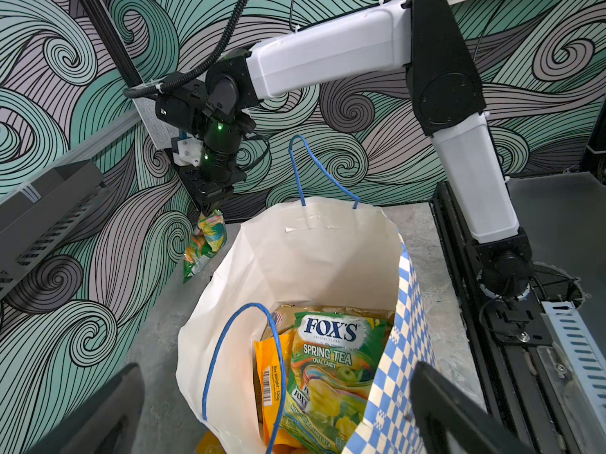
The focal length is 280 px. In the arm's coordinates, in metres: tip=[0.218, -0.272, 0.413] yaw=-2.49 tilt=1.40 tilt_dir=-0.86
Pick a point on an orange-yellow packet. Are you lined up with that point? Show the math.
Orange-yellow packet: pixel (269, 371)
Where the gripper would land if it went straight down: below the picture
Offset right in the picture ≈ -0.111 m
Offset up in the picture ≈ 0.154 m
Picture right, in the arm's axes = (cos(yaw), sin(yaw)) = (cos(-2.49), sin(-2.49)) = (-0.795, -0.606)
Picture up, in the arm's axes = (-sin(yaw), cos(yaw)) = (0.606, -0.795)
Move = offset right × picture right + offset up × picture up = -0.111 × (-0.795, -0.606) + 0.154 × (0.606, -0.795) = (0.182, -0.055) m
New position = tip + move = (0.218, -0.272) + (0.182, -0.055) = (0.400, -0.327) m
Distance to move = √(0.182² + (-0.055)²) = 0.190 m
Lined up (within 0.02 m)? 0.190 ≥ 0.02, so no
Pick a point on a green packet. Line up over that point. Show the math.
Green packet: pixel (337, 342)
Where the gripper would land if it went straight down: below the picture
Offset right in the picture ≈ 0.002 m
Offset up in the picture ≈ 0.137 m
Picture right, in the arm's axes = (cos(yaw), sin(yaw)) = (cos(-2.49), sin(-2.49)) = (-0.795, -0.606)
Picture up, in the arm's axes = (-sin(yaw), cos(yaw)) = (0.606, -0.795)
Move = offset right × picture right + offset up × picture up = 0.002 × (-0.795, -0.606) + 0.137 × (0.606, -0.795) = (0.081, -0.110) m
New position = tip + move = (0.218, -0.272) + (0.081, -0.110) = (0.299, -0.382) m
Distance to move = √(0.081² + (-0.110)²) = 0.137 m
Lined up to begin with (within 0.02 m)? 0.137 ≥ 0.02, so no
